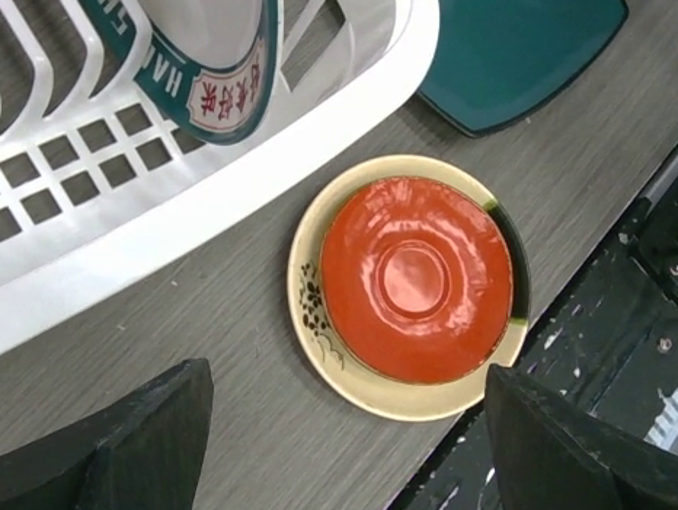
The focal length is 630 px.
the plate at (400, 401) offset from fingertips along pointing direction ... 4 inches.
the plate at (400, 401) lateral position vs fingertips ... Right by 1 inch.
